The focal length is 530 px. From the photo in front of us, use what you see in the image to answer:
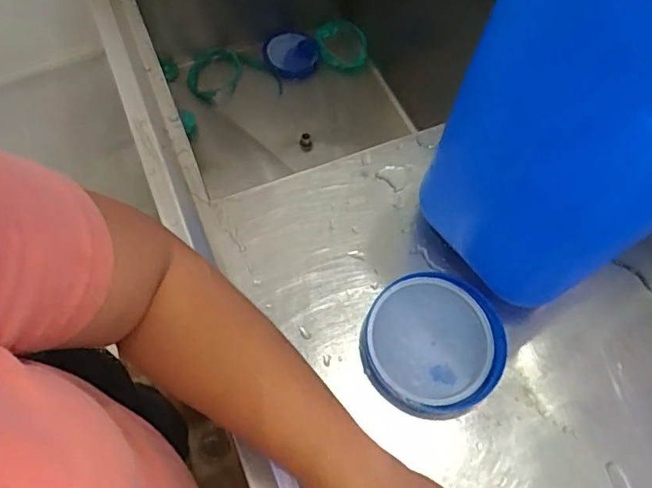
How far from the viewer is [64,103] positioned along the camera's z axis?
1163 mm

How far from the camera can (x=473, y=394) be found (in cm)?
46.6

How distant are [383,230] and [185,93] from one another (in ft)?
2.280

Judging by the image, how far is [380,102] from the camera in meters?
1.030

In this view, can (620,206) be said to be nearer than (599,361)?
Yes

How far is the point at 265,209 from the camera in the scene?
54.8 centimetres

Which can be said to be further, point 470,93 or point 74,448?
point 470,93

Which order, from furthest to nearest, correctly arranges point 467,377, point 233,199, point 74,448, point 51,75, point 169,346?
point 51,75 > point 233,199 > point 467,377 > point 169,346 > point 74,448

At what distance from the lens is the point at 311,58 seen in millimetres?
1146

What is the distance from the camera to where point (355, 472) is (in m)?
0.350

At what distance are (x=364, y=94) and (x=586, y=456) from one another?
75.0cm

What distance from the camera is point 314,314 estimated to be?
1.662 feet

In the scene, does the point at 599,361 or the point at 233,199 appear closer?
the point at 599,361

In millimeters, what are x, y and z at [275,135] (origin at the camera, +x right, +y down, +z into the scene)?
(-100, -215, 1049)

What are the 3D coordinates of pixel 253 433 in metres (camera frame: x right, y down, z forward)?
(-0.046, 0.120, 0.348)

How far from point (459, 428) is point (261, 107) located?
30.10 inches

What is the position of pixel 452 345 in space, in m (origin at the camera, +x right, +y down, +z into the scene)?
(0.114, 0.091, 0.490)

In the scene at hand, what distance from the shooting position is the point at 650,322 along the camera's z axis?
1.679 feet

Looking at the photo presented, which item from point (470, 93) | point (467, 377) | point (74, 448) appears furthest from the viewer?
point (467, 377)

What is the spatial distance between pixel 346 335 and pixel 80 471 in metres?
0.316

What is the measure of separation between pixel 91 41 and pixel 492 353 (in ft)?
3.014

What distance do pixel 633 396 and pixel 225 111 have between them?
84.8cm

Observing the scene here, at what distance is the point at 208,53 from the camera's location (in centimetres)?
110.2
